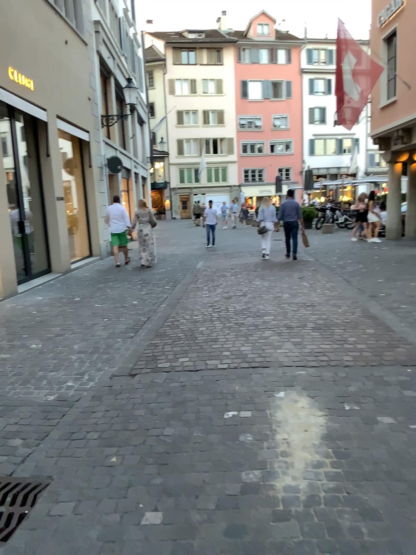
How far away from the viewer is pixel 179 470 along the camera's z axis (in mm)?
2389

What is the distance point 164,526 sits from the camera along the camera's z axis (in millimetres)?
1977

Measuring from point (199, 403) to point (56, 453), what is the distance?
0.99 m

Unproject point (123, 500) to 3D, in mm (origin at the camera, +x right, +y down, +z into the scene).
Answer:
(-397, 1090, 2189)

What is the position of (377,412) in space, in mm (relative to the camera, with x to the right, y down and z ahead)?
(1075, 889, 2914)

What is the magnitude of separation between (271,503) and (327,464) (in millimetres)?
432

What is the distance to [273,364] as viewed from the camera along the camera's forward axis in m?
3.90

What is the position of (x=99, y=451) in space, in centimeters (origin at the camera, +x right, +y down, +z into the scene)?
(-62, 104, 266)

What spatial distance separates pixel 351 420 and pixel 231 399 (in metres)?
0.82

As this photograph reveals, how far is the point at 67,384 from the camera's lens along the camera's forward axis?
3705 millimetres

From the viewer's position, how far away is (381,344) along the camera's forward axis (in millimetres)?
4234

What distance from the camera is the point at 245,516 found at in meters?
2.00

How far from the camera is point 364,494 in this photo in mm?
2098

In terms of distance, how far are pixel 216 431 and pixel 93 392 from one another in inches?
47.0

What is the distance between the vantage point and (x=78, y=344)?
15.5ft

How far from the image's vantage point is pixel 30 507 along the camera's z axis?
7.25 ft
